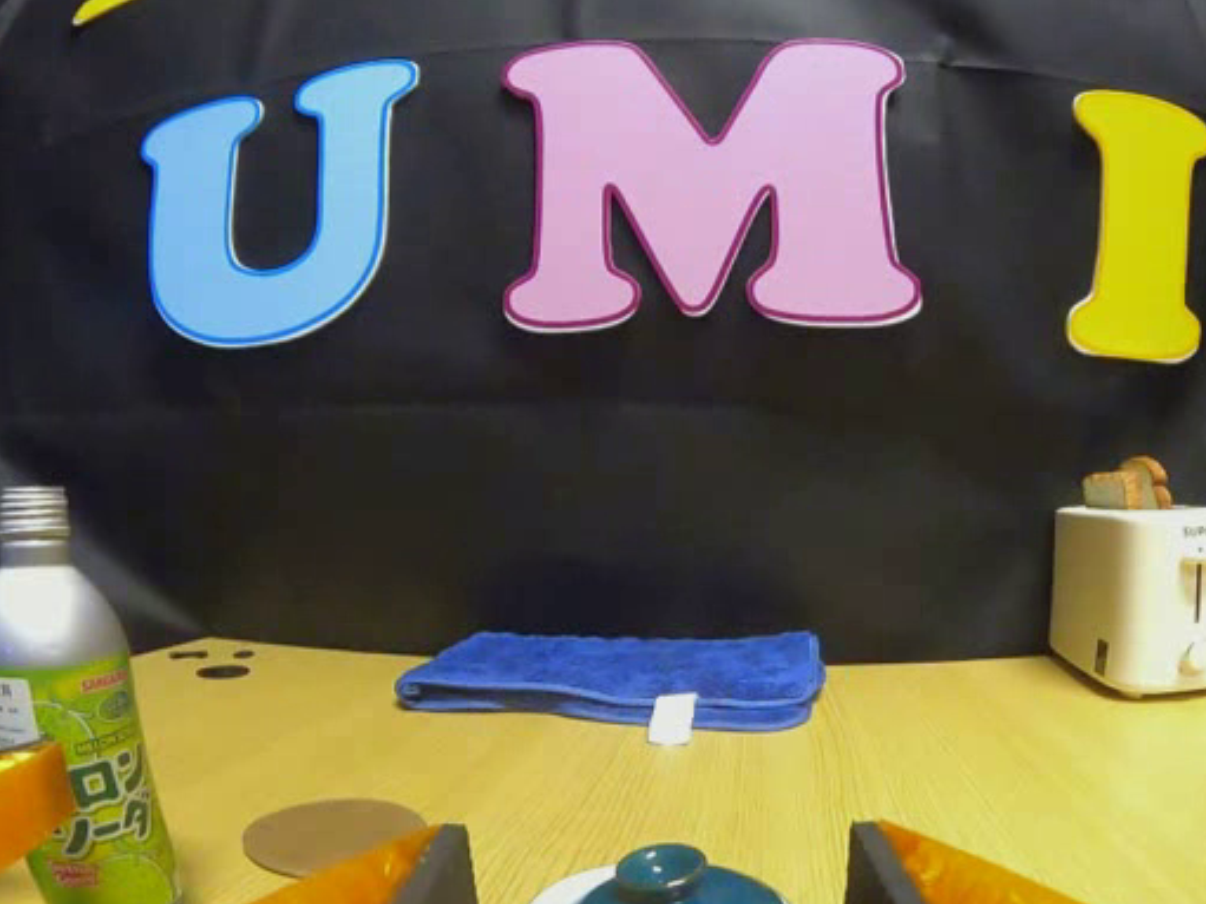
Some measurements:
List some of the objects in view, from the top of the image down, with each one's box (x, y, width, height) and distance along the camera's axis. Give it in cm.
1. pink letter M: [503, 40, 417, 293]; 59.0 cm
2. blue letter U: [139, 59, 279, 290]; 64.2 cm
3. blue towel: [396, 630, 428, 102]; 58.7 cm
4. brown round coaster: [241, 798, 184, 80]; 31.8 cm

